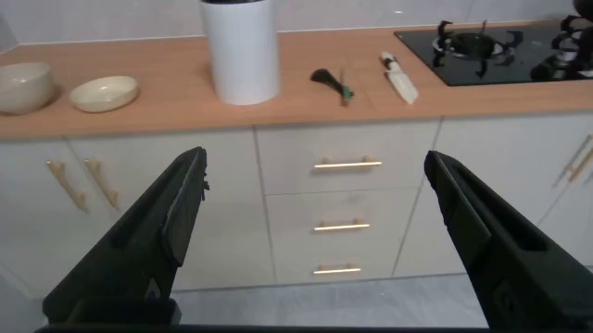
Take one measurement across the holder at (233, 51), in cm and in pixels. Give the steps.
True size ≈ 12.4 cm
Edges: (210, 53), (277, 48)
Size in pixels = √((277 − 210)² + (53 − 48)²) = 67 px
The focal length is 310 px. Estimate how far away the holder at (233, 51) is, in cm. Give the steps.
Depth = focal length × true size ÷ size in pixels = 310 × 12.4 ÷ 67 = 57.4 cm
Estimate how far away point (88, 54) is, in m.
0.902
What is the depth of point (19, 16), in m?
0.948
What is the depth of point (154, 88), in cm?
68.9
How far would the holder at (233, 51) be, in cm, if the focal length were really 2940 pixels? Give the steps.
Depth = focal length × true size ÷ size in pixels = 2940 × 12.4 ÷ 67 = 544.1 cm
